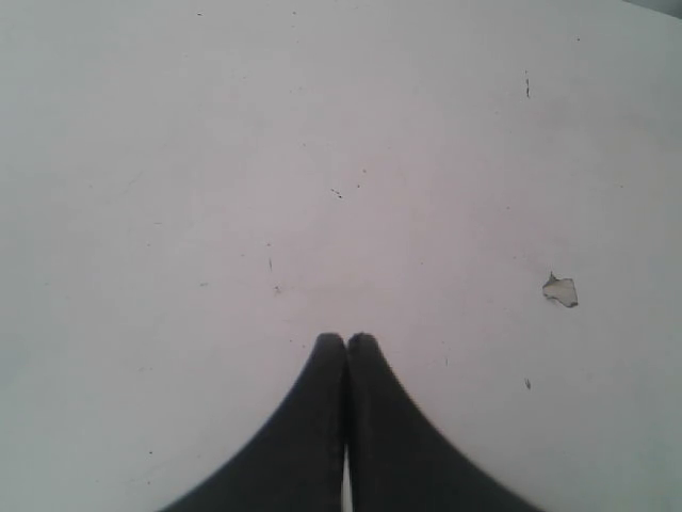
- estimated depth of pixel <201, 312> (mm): 252
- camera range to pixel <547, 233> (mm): 338
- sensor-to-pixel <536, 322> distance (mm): 288
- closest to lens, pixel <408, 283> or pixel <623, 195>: pixel <408, 283>
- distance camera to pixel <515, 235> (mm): 331
